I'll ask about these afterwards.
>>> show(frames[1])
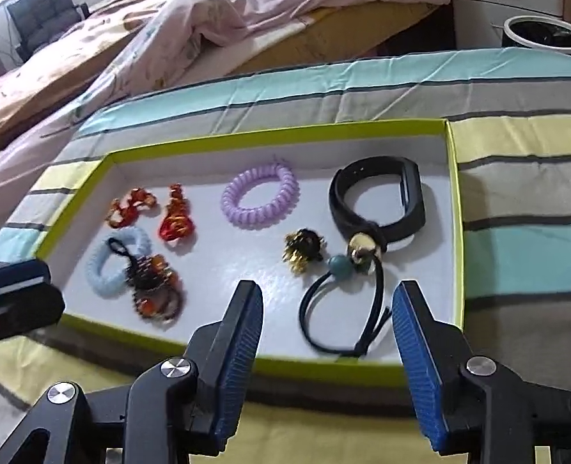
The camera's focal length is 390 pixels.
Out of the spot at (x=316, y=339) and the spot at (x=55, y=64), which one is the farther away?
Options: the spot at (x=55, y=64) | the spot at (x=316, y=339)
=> the spot at (x=55, y=64)
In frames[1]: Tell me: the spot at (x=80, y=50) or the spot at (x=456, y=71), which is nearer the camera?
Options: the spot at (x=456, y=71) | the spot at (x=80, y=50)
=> the spot at (x=456, y=71)
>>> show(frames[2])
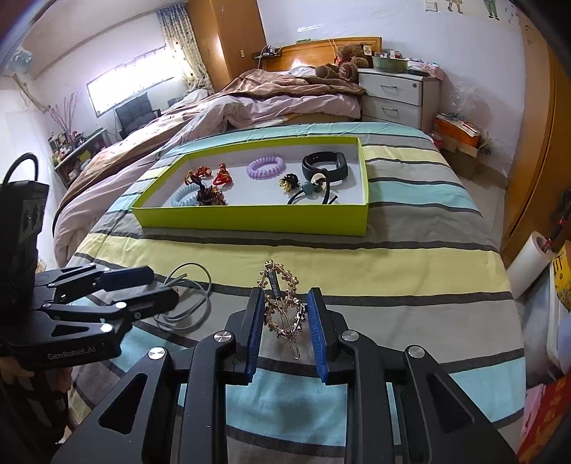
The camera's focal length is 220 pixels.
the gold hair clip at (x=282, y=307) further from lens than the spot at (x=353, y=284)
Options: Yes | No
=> No
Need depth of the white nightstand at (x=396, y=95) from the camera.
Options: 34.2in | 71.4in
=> 34.2in
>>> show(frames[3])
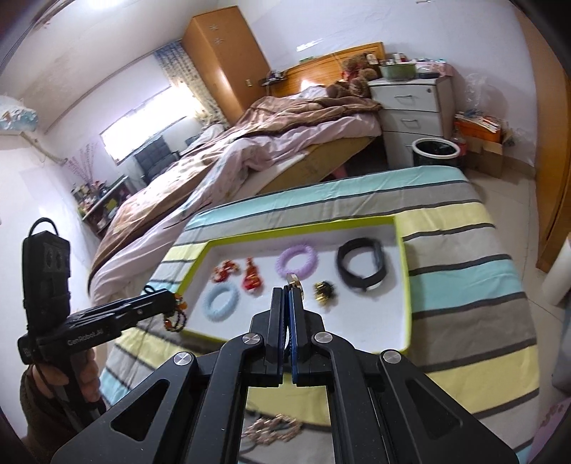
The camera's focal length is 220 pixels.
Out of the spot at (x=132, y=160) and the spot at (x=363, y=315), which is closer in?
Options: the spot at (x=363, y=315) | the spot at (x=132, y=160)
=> the spot at (x=363, y=315)
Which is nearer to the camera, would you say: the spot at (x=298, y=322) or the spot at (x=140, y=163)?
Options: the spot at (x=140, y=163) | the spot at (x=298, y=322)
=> the spot at (x=298, y=322)
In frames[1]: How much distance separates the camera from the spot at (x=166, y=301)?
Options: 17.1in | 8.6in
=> 8.6in
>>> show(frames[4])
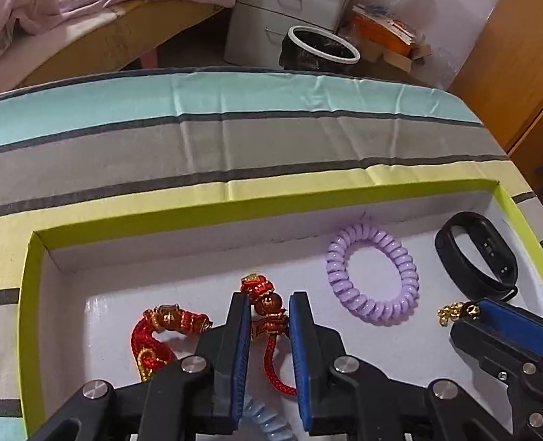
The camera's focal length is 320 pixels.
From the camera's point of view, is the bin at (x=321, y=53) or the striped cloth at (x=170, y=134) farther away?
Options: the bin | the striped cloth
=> the bin
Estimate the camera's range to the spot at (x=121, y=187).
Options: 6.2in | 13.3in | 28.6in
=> 6.2in
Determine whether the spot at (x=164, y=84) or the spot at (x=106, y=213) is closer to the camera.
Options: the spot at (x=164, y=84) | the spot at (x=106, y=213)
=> the spot at (x=106, y=213)
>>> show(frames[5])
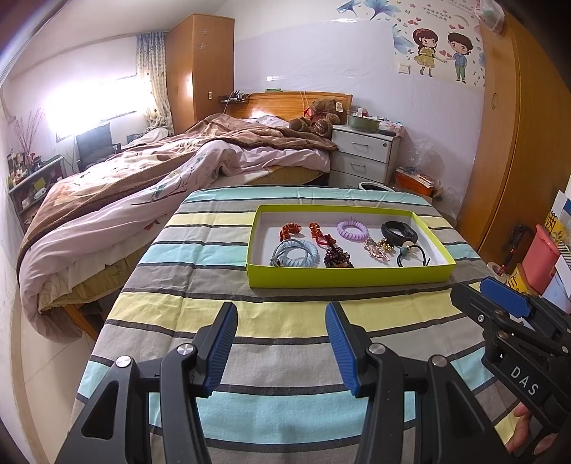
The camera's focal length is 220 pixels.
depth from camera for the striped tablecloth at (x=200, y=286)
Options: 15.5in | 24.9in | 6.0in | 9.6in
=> 9.6in
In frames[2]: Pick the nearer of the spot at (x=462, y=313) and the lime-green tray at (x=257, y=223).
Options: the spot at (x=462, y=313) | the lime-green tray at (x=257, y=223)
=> the spot at (x=462, y=313)
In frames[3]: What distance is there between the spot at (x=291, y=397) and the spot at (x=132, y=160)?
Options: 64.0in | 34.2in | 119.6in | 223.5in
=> 119.6in
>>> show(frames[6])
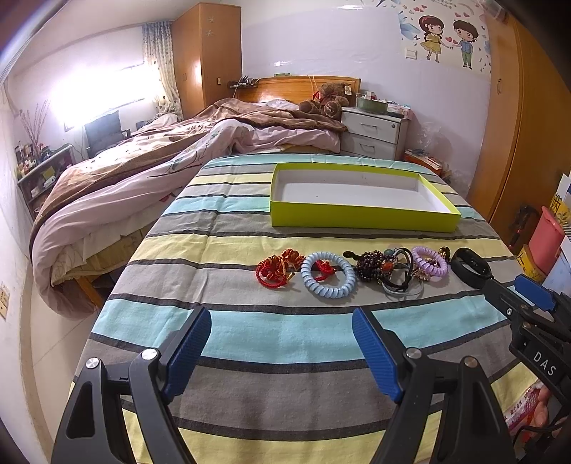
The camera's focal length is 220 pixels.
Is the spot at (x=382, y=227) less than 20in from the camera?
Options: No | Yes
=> Yes
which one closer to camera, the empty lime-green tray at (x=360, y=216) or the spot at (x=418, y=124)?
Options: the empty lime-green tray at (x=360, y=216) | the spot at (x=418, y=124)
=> the empty lime-green tray at (x=360, y=216)
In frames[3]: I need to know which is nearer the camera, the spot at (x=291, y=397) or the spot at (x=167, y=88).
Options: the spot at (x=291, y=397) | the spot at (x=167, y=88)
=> the spot at (x=291, y=397)
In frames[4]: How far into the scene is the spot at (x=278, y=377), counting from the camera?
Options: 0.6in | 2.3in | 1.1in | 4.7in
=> 4.7in
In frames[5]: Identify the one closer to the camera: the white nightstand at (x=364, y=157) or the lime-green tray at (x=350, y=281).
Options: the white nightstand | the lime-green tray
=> the lime-green tray
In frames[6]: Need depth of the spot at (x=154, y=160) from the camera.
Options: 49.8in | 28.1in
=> 28.1in
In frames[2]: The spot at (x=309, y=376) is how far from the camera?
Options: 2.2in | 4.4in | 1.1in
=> 4.4in
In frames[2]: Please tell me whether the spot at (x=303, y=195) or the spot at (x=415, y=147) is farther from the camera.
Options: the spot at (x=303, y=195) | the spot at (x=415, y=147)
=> the spot at (x=415, y=147)
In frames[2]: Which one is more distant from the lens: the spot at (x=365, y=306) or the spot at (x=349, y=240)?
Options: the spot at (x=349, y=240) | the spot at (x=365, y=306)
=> the spot at (x=349, y=240)
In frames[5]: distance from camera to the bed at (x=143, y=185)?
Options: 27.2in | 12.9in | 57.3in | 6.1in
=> 27.2in
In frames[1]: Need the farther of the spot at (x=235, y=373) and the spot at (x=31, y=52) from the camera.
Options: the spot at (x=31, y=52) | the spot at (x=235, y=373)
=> the spot at (x=31, y=52)
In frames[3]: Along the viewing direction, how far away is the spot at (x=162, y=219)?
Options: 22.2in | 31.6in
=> 31.6in
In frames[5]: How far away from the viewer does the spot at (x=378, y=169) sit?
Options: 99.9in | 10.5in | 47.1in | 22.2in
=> 47.1in
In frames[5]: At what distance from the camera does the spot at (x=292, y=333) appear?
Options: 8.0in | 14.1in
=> 8.0in
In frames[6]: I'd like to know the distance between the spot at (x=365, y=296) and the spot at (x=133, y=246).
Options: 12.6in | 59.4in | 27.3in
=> 27.3in
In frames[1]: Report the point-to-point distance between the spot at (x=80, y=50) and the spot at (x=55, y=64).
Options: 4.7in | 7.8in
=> 4.7in
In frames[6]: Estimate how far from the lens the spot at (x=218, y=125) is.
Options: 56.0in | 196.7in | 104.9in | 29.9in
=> 29.9in
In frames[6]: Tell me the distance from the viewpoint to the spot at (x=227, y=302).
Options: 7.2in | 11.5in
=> 7.2in
